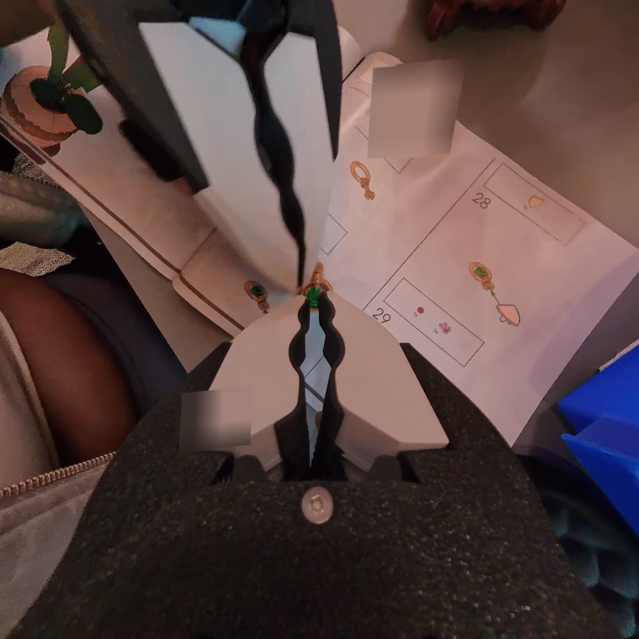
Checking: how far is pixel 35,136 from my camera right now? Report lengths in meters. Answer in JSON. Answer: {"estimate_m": 0.17}
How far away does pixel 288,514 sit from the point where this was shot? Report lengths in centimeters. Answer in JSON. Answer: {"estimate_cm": 5}
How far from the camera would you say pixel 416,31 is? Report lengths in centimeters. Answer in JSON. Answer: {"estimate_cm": 16}
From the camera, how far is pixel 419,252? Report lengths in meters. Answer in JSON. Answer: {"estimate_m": 0.15}
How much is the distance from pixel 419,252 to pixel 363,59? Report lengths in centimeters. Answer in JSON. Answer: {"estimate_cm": 12}
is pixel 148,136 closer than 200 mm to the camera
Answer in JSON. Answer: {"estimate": true}
